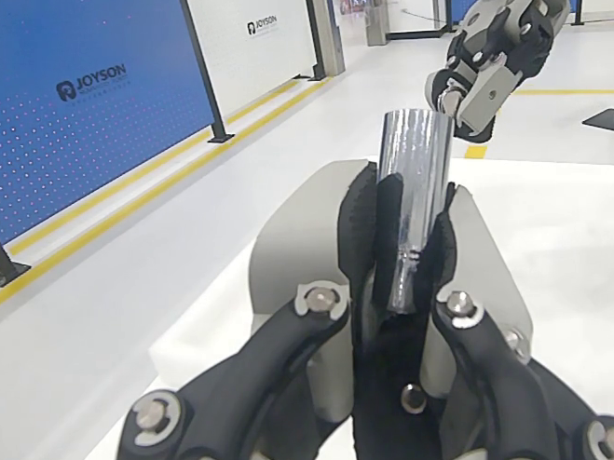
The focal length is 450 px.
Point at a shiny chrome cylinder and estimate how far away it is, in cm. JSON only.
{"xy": [415, 147], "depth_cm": 11.6}
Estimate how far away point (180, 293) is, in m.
1.615
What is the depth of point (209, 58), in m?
2.886
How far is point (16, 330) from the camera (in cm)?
155.3
